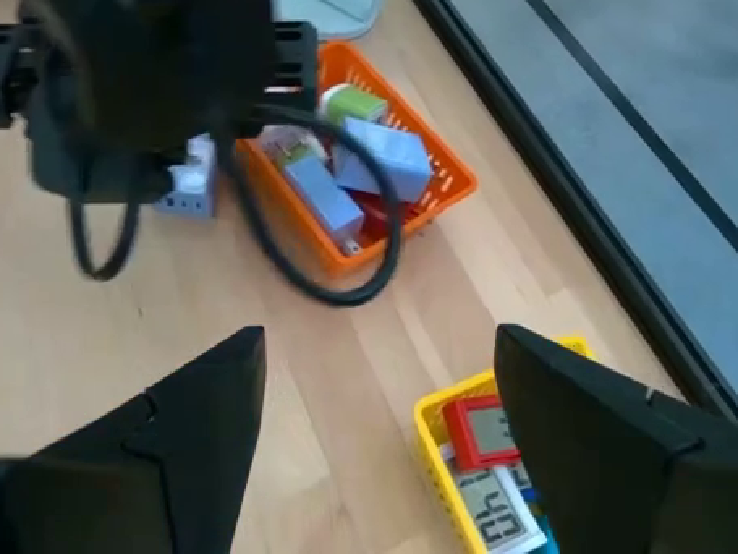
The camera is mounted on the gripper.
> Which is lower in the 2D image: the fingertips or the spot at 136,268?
the fingertips
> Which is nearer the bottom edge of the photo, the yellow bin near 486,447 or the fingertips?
the yellow bin near 486,447
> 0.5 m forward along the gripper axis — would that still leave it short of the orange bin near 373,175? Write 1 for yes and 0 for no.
0
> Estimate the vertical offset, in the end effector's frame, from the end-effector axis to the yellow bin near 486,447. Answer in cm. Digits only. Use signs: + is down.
+12.8
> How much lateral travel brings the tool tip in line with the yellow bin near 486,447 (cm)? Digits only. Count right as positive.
+6.5
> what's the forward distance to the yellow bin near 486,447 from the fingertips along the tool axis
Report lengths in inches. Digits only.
4.8
